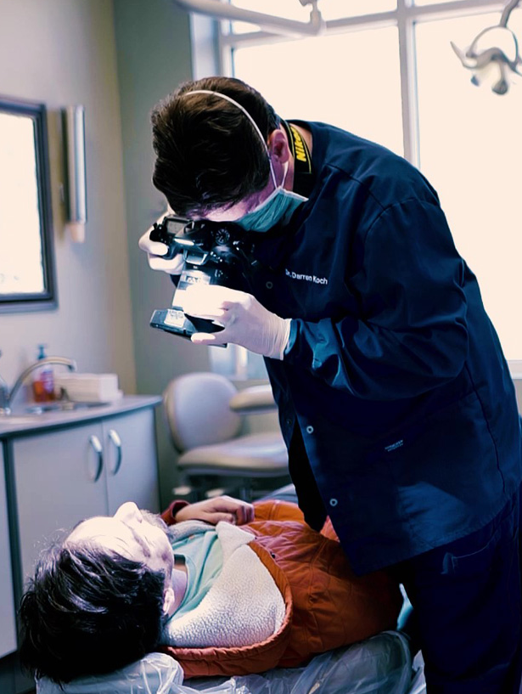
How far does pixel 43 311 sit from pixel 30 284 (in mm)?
129

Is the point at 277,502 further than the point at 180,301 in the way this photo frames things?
Yes

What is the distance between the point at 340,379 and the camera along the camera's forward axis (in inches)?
54.0

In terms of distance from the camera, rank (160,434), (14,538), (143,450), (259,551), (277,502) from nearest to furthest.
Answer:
(259,551)
(277,502)
(14,538)
(143,450)
(160,434)

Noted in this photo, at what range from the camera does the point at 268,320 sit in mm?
1446

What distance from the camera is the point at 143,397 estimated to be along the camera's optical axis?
3.41m

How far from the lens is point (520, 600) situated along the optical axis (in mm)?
1545

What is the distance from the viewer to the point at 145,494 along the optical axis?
332 centimetres

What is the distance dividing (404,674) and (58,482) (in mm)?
1487

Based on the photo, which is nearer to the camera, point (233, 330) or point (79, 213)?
point (233, 330)

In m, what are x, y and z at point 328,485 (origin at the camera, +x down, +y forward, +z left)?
(0.24, 1.50, -0.12)

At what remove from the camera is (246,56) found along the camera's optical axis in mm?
3913

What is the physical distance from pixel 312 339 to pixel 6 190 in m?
2.11

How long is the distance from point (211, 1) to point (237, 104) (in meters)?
0.77

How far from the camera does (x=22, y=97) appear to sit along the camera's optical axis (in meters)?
3.30

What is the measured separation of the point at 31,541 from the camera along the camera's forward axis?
2.69 meters

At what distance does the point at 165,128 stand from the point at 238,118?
11 centimetres

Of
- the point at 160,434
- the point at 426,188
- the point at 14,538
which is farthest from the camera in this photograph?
the point at 160,434

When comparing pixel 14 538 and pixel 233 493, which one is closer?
pixel 14 538

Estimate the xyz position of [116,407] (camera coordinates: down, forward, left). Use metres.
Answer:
(0.21, 3.14, 0.51)

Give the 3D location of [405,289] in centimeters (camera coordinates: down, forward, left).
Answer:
(-9, 133, -22)

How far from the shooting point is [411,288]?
52.3 inches

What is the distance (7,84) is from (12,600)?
5.97ft
